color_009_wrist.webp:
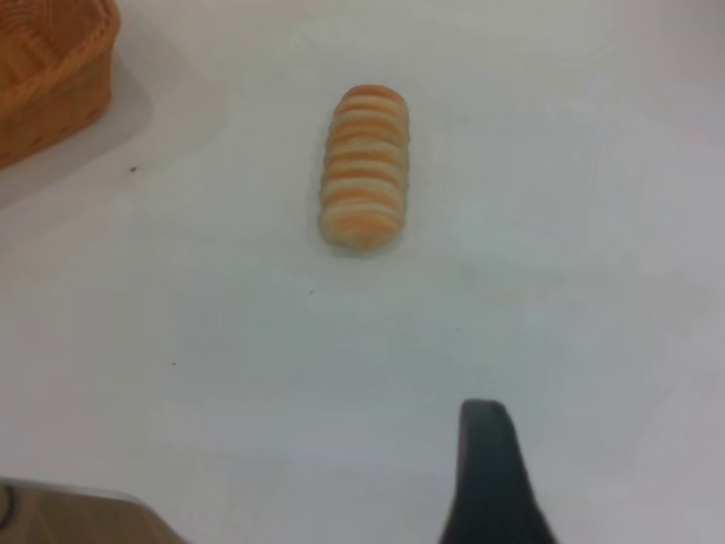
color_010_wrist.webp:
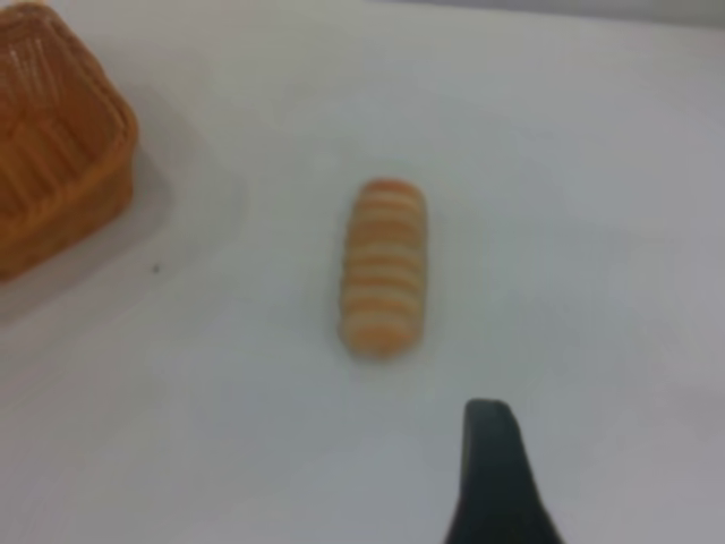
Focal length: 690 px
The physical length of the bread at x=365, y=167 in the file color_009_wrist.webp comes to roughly 0.13 meters.
